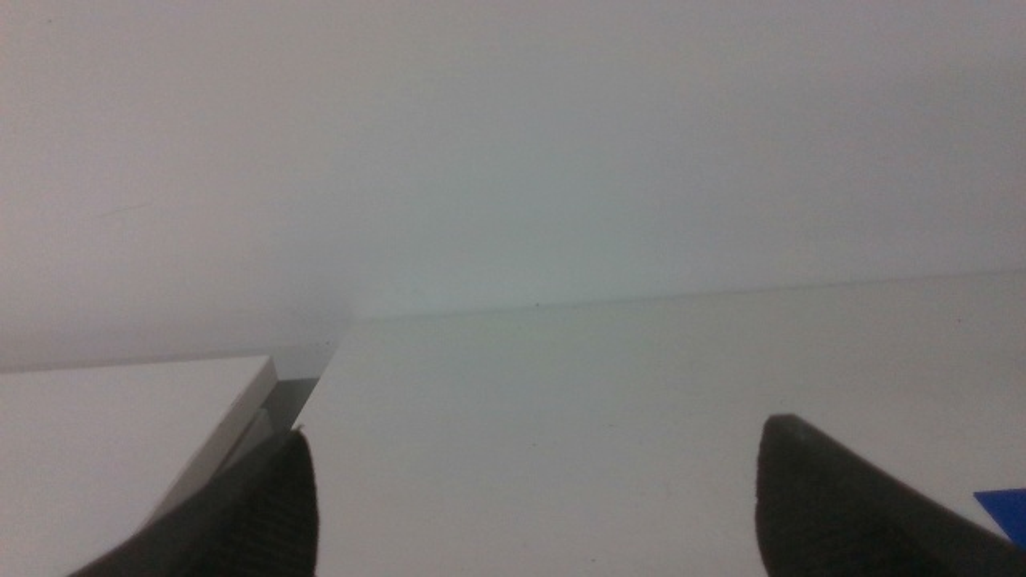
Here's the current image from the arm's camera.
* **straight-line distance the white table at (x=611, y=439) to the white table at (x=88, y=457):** 356 millimetres.
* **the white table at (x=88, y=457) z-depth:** 499 millimetres.
